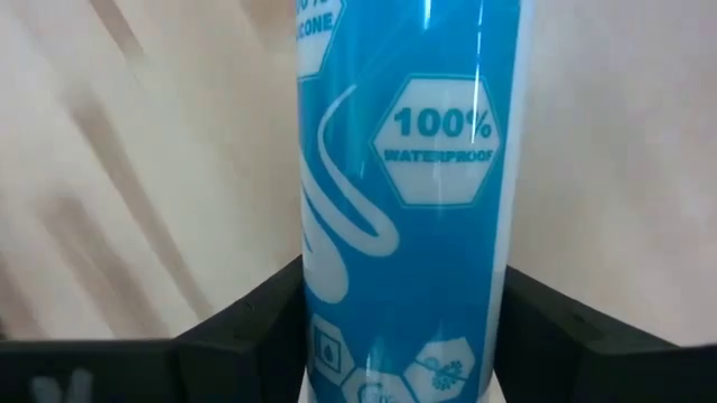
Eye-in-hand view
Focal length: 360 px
How far into the scene is the spot at pixel (x=320, y=206), counting from the camera?
Somewhere near 7.1 cm.
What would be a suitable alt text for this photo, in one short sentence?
A blue and white printed tube is held between two black gripper fingers above a pale, blurry surface.
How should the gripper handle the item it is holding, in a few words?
Grip gently, without squeezing too hard.
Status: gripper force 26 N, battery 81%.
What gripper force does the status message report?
26 N
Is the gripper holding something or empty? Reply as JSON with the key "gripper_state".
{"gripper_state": "holding something"}
What's the spatial distance between the spot at pixel (x=320, y=206) and the tube near (x=409, y=202)?
It's about 1.7 cm.
